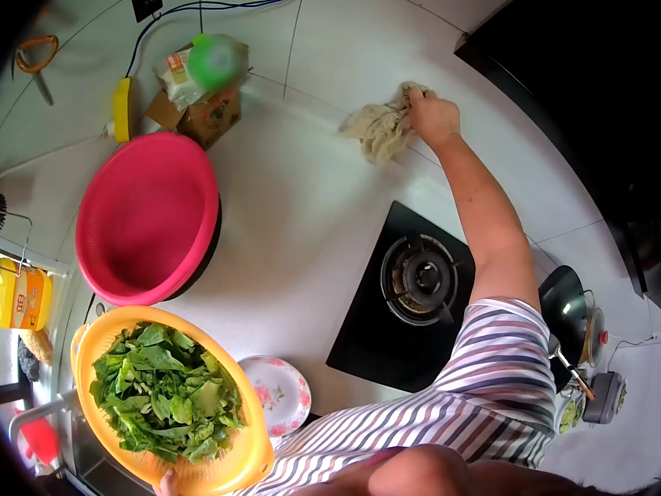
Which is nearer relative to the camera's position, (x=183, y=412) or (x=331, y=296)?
(x=183, y=412)

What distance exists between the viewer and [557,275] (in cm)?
53.7

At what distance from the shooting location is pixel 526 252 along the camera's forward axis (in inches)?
9.41

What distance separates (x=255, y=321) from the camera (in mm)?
464

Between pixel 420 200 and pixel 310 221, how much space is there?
28.4cm

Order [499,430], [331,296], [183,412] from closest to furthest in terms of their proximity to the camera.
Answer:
[499,430] → [183,412] → [331,296]

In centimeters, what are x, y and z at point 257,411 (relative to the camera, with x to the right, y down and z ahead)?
(-8.7, 18.6, 24.0)

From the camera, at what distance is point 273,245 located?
50.3 cm

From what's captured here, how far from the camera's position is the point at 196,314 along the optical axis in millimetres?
452

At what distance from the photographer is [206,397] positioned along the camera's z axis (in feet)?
0.85

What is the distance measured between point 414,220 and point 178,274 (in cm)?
51.2

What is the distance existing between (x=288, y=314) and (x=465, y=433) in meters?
0.39

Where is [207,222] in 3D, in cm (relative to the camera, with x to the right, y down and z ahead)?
(-18.8, -3.9, 35.2)

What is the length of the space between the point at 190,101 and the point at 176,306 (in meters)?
0.41

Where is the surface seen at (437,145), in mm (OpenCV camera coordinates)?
(166, -164, 353)

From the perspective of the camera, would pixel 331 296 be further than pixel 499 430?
Yes

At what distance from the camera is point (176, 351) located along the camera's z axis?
24.7 cm

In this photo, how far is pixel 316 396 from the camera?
452 millimetres

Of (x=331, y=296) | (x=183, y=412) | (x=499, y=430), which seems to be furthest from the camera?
(x=331, y=296)

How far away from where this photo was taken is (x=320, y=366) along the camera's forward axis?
472 mm

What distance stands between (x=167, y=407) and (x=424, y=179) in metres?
0.71

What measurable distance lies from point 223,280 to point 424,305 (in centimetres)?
43.5
